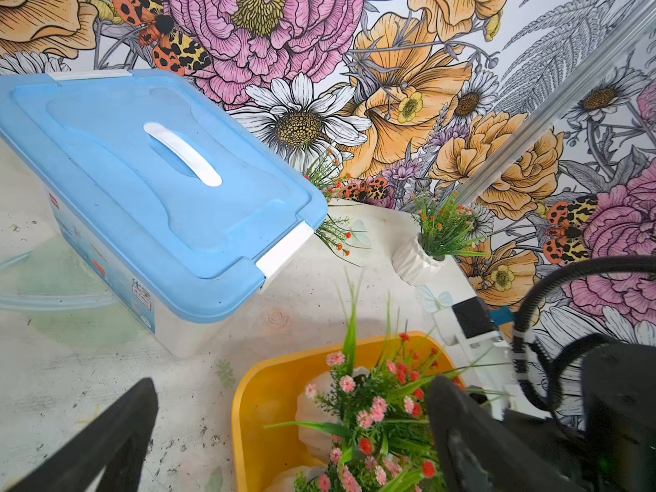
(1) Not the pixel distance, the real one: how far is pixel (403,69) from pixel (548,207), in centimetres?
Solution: 48 centimetres
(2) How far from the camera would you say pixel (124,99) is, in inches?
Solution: 12 inches
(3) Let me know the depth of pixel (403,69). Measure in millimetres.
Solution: 569 millimetres
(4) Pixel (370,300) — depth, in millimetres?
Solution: 564 millimetres
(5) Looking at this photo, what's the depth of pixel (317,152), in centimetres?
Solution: 65 centimetres
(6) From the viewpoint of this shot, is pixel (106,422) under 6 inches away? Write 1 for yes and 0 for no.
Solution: 1
